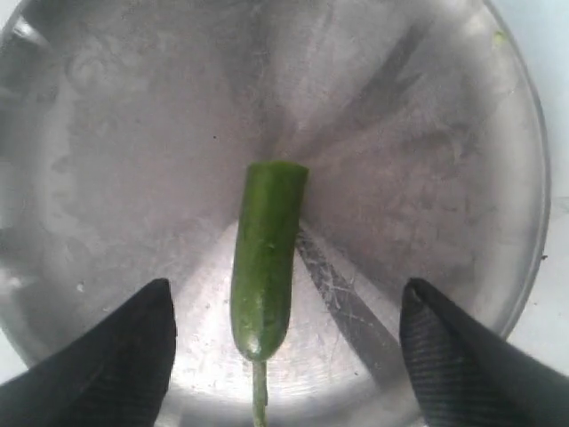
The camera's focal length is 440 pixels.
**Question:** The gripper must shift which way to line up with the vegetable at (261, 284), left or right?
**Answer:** left

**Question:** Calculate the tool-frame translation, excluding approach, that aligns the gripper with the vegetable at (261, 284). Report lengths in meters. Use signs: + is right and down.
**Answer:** -0.01, 0.03

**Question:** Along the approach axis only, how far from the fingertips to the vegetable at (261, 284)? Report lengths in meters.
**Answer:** 0.05

